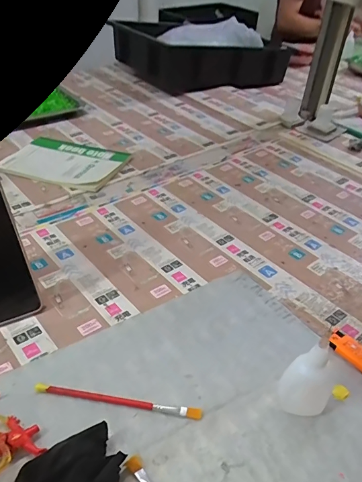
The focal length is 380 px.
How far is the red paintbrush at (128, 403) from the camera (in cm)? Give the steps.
Edges: (35, 387), (203, 415)
Real size across the view ~ 15.6 cm
Size in pixels = sqrt((203 - 35)**2 + (415 - 387)**2) = 170 px
Distance = focal length * real size / size in pixels = 380 * 15.6 / 170 = 34.9 cm
